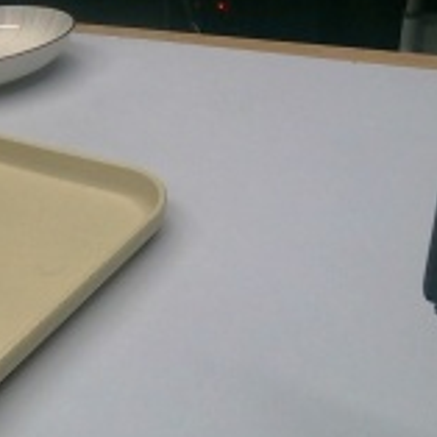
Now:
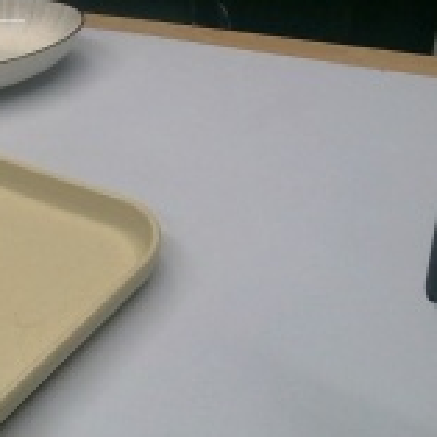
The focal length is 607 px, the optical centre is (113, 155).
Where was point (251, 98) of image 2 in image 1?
[235, 88]
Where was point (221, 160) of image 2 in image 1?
[211, 139]
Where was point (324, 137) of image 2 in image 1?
[304, 118]
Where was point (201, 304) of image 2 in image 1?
[204, 254]
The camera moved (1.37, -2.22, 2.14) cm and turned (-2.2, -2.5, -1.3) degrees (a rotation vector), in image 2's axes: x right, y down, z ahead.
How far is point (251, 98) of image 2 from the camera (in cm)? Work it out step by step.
Match in image 1: (235, 88)
Lens distortion: small
Without the rotation = (235, 88) rotated by (2.2, 2.5, 1.3) degrees = (265, 67)
Disparity in y = 67 - 98 = -31 px
Pixels from centre = 67 - 155 = -88 px
Depth = (focal length · move down - pixels from centre · move ahead) / disparity = (607 · (-2.22) - (-88) · 2.14) / (-31) = (-1347.54 - (-188.32)) / (-31) = -1159.22 / (-31) = 37.4 cm
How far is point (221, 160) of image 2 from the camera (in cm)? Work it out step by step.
Match in image 1: (211, 139)
Lens distortion: small
Without the rotation = (211, 139) rotated by (2.2, 2.5, 1.3) degrees = (239, 118)
Disparity in y = 118 - 160 = -42 px
Pixels from centre = 118 - 155 = -37 px
Depth = (focal length · move down - pixels from centre · move ahead) / disparity = (607 · (-2.22) - (-37) · 2.14) / (-42) = (-1347.54 - (-79.18)) / (-42) = -1268.36 / (-42) = 30.2 cm
